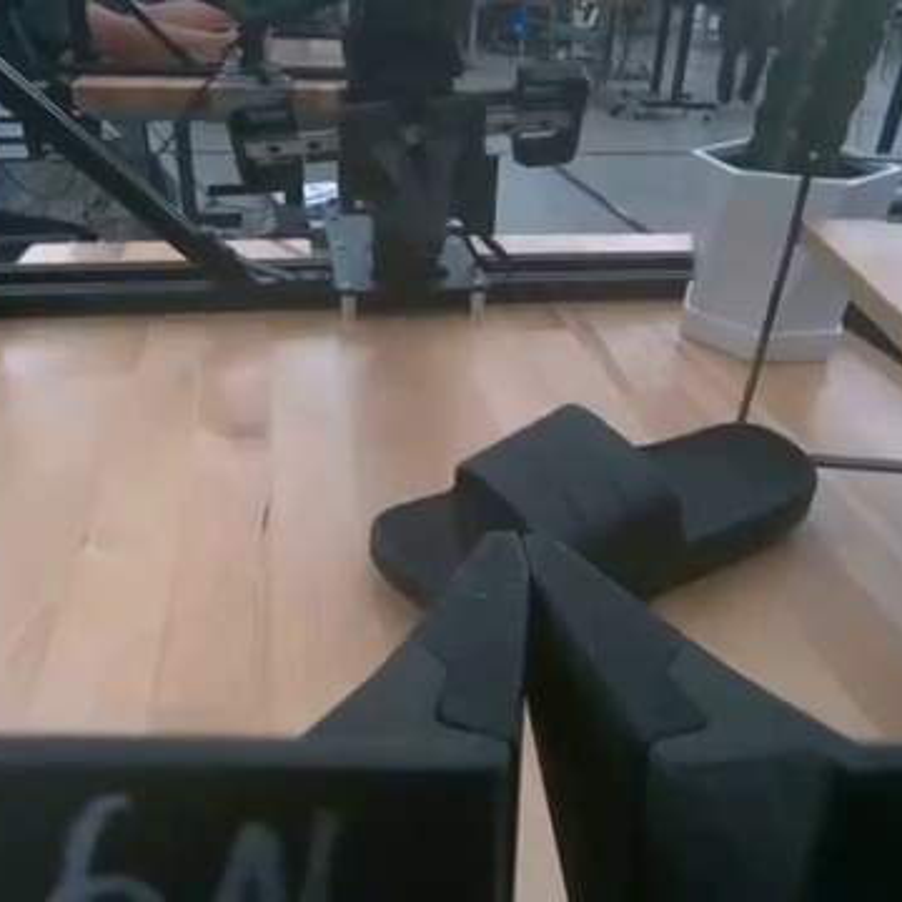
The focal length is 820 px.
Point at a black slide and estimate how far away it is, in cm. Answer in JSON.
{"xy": [665, 509], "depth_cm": 36.5}
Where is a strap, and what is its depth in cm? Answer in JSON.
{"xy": [565, 484], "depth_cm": 36.6}
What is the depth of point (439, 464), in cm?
48.1
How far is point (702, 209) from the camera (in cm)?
61.7
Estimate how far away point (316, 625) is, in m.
0.363
